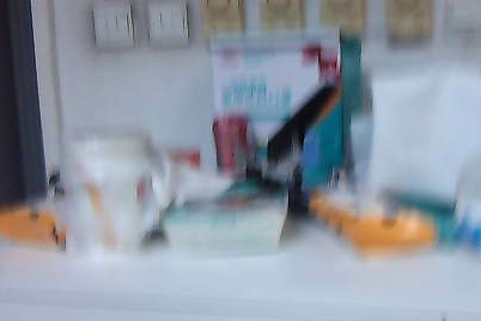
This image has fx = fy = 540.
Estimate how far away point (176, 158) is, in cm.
92.5
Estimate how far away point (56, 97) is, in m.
1.212
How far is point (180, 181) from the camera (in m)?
0.793
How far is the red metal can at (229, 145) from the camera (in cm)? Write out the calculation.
Real span ≈ 5.6 cm
Endpoints: (216, 147), (250, 143)
Span in the image = √((250 − 216)² + (147 − 143)²) = 34 px
Depth = focal length × real span ÷ span in the image = 540 × 5.6 ÷ 34 = 88.9 cm
